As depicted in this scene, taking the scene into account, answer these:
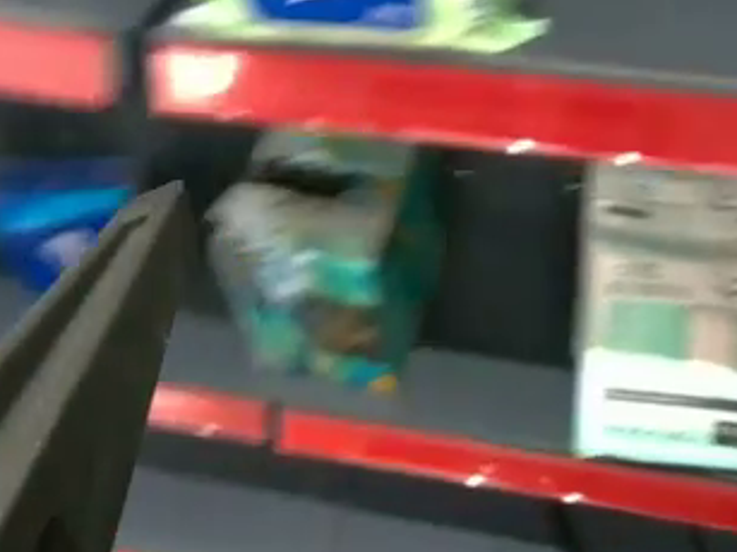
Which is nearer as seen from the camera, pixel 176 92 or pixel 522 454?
pixel 176 92

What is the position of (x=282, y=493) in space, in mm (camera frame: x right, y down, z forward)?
(-107, 278, 1043)

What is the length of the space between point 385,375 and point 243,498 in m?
0.416

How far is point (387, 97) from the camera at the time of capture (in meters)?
0.429

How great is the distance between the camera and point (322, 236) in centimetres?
61.5

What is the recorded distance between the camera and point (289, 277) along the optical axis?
642 mm

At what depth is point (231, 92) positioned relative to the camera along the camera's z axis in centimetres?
45.2

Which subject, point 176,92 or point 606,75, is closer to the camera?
point 606,75

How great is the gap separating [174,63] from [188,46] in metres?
0.014

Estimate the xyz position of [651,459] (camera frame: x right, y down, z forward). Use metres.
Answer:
(0.240, 0.155, 0.654)

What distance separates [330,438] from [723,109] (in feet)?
1.521

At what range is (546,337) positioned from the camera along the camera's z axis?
30.06 inches

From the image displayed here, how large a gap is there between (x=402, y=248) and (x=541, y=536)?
0.508 m

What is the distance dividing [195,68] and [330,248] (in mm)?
198

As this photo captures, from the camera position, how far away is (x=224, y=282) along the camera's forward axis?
83.3 cm

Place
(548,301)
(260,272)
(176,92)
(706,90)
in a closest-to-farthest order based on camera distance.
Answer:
(706,90), (176,92), (260,272), (548,301)

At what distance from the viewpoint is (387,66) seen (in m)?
0.422

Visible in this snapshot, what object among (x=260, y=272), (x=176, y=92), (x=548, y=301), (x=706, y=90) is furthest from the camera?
(x=548, y=301)

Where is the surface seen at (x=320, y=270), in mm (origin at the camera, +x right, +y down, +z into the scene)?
(-35, -5, 625)

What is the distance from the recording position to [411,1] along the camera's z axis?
0.400m

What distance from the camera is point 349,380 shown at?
738 millimetres

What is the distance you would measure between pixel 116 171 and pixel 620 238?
46.0 centimetres

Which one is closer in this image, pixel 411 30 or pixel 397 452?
pixel 411 30
